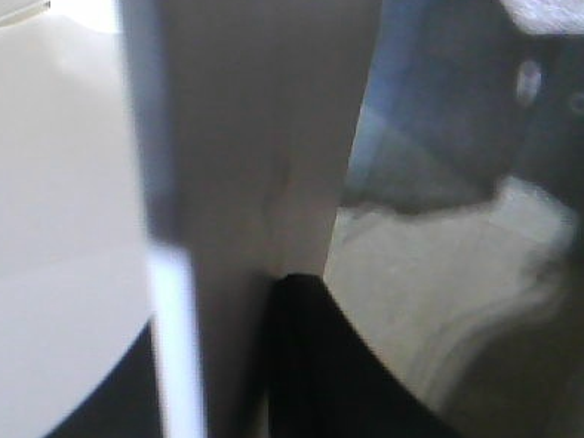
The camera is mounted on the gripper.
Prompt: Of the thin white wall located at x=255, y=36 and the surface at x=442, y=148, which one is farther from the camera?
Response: The surface at x=442, y=148.

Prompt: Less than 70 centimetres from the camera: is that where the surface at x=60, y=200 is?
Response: Yes.

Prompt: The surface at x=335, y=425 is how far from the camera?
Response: 7.8 centimetres.

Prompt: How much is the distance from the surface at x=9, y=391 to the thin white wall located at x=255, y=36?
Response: 17.9 centimetres.

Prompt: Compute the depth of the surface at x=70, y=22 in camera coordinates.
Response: 55.8 centimetres.

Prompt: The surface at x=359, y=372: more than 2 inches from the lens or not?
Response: Yes.

